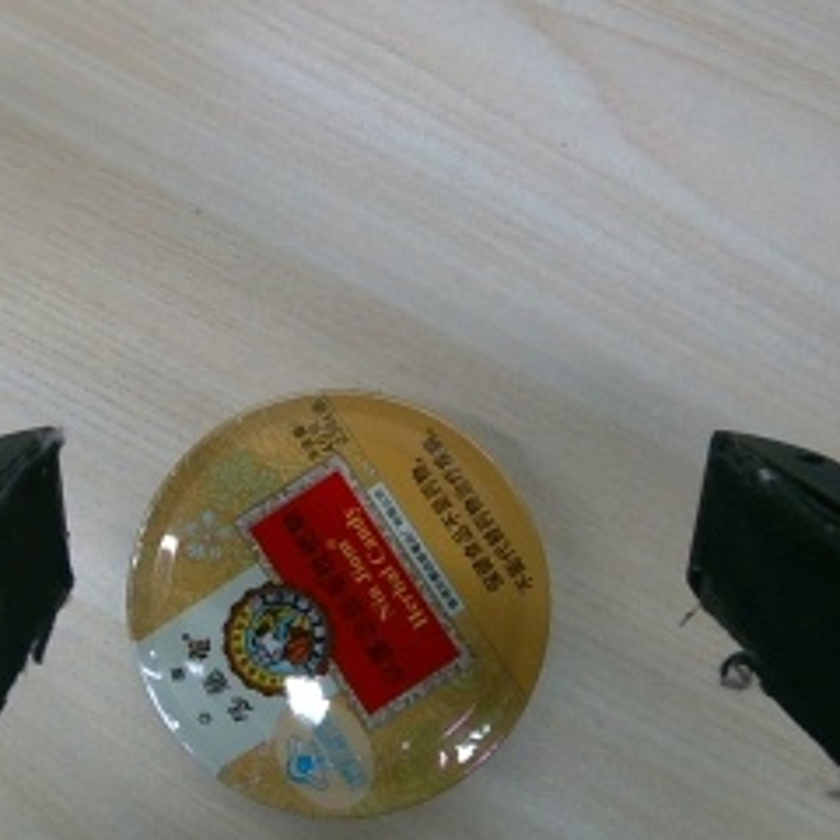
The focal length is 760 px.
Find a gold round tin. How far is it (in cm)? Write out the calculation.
Location: (337, 596)
Edge pixels: (189, 454), (489, 753)
Apparent span = sqrt((489 - 189)^2 + (753 - 454)^2) = 424 px
True span: about 7.1 cm
Distance from the camera = focal length * true span / apparent span = 760 * 7.1 / 424 = 12.7 cm
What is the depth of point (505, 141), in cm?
15.6
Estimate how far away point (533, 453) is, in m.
0.151
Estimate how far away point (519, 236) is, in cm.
15.4
